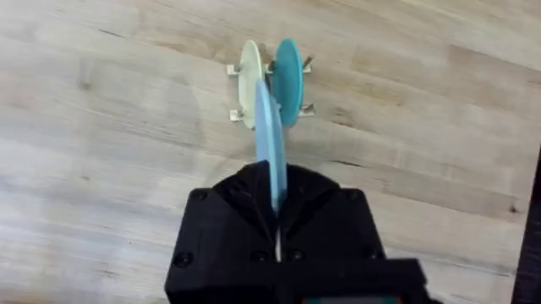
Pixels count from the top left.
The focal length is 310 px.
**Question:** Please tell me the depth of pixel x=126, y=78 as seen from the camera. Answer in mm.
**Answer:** approximately 449 mm

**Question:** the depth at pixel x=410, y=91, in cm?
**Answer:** approximately 51.1 cm

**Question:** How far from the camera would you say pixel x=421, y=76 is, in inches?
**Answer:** approximately 20.3 in

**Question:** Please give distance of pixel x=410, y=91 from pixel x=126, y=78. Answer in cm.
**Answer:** approximately 44.4 cm

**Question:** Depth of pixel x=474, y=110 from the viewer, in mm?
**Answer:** approximately 527 mm

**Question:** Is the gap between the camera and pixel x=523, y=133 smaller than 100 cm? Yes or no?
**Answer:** yes

